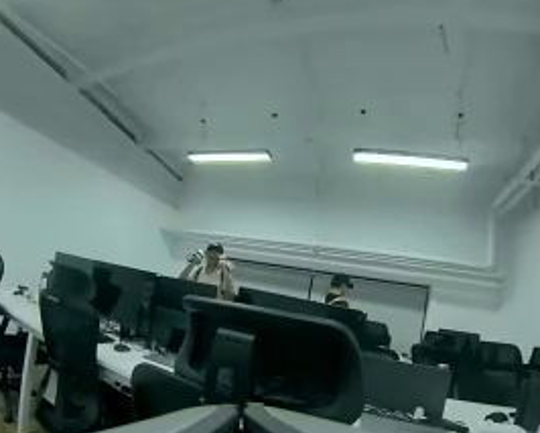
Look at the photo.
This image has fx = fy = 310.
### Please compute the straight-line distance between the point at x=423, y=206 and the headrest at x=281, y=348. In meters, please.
Straight line: 4.23 metres.

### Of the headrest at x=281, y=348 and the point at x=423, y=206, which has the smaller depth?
The headrest at x=281, y=348.

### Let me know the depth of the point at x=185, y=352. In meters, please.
0.53 metres or so.

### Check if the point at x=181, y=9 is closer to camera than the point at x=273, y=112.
yep

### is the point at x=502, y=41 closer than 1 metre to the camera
nope

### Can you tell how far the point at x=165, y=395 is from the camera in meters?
Roughly 0.48 metres from the viewpoint.

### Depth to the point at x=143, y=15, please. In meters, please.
Looks like 2.64 metres.

